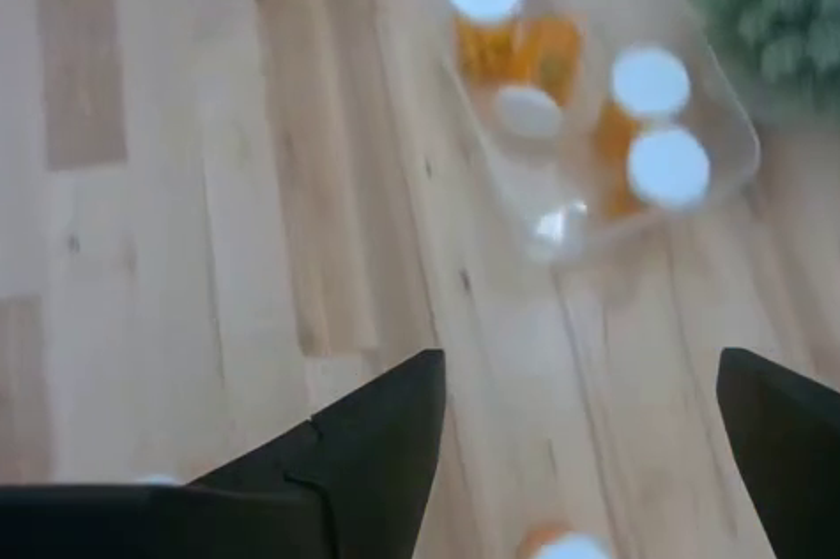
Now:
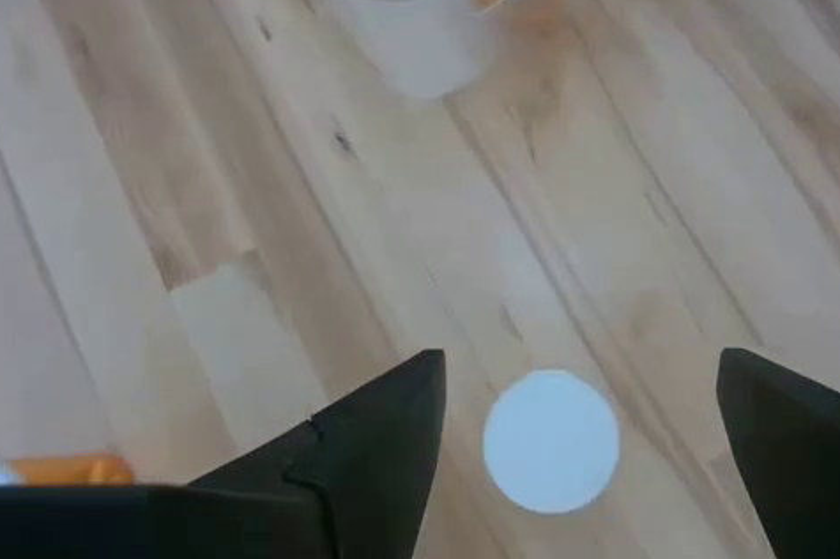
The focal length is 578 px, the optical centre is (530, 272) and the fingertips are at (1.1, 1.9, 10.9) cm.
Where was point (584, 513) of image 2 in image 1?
out of view
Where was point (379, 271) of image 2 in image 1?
[464, 392]
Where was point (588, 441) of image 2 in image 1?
out of view
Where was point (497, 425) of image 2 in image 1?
out of view
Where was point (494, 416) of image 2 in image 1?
out of view
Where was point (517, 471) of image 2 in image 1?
out of view
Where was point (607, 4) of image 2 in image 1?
[698, 237]
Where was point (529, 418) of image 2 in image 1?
out of view
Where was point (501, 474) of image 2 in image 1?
out of view
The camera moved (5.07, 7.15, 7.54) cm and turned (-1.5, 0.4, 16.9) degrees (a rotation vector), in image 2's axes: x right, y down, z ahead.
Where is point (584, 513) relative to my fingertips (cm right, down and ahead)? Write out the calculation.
Match in image 1: out of view, so can't triangulate
Depth ≈ 24.7 cm
Right of the camera = (x - centre x) · depth / focal length = (584 - 530) · 24.7 / 578 = 2.3 cm
Down from the camera = (y - centre y) · depth / focal length = (513 - 272) · 24.7 / 578 = 10.3 cm
From the fingertips = (right, down, depth) - fingertips = (2.3, 10.3, 24.7) - (1.1, 1.9, 10.9) = (1.2, 8.4, 13.8) cm
Between the fingers? no
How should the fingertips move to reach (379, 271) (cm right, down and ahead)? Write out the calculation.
Match in image 1: (464, 392)
Lens distortion: small
Without the rotation = (464, 392) rotated by (1.5, -0.4, -16.9) degrees = (496, 391)
Parallax in y = 391 - 271 = 120 px
Pixels from centre = 391 - 272 = 119 px
Depth = (focal length · move down - pixels from centre · move ahead) / parallax = (578 · 7.15 - 119 · 7.54) / 120 = (4132.7 - 897.26) / 120 = 3235.44 / 120 = 27.0 cm
Right of the camera = (x - centre x) · depth / focal length = (379 - 530) · 27.0 / 578 = -7.1 cm
Down from the camera = (y - centre y) · depth / focal length = (271 - 272) · 27.0 / 578 = 0.0 cm
From the fingertips = (right, down, depth) - fingertips = (-7.1, 0.0, 27.0) - (1.1, 1.9, 10.9) = (-8.2, -1.9, 16.1) cm
Between the fingers? no
